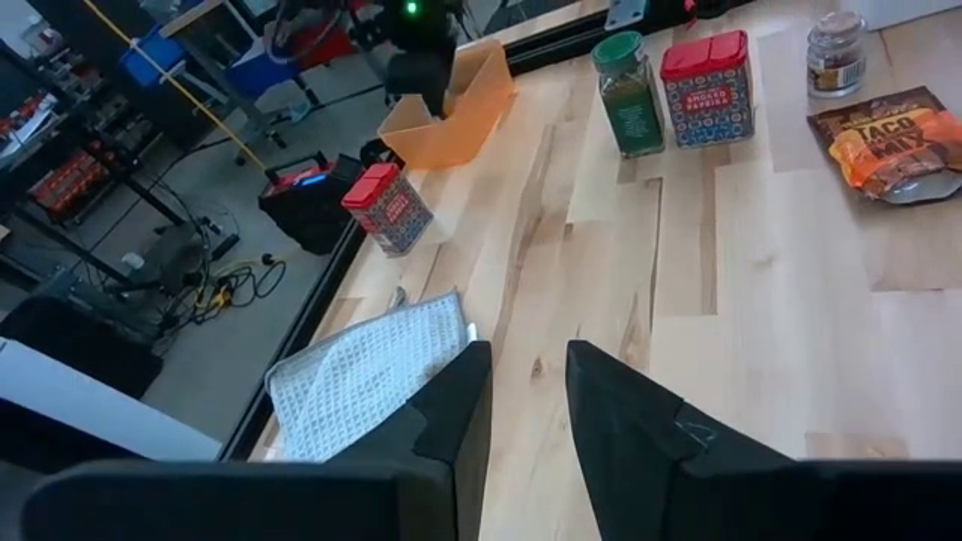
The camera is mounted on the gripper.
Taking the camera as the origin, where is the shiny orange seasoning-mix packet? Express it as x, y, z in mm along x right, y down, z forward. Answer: (296, -101, 352)
